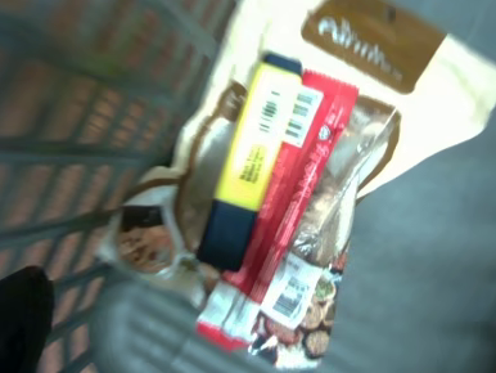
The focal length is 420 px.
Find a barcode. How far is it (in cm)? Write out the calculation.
Position in the image: (291, 300)
Opposite edges: (282, 314), (301, 283)
Span in pixels = √((301 - 282)² + (314 - 283)²) = 36 px
Real span ≈ 2.0 cm
Depth = focal length × real span / span in pixels = 420 × 2.0 / 36 = 23.3 cm
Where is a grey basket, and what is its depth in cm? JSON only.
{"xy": [45, 13], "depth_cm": 12.8}
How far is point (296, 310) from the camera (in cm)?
22.5
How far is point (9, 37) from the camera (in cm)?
12.0
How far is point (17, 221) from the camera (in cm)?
15.6
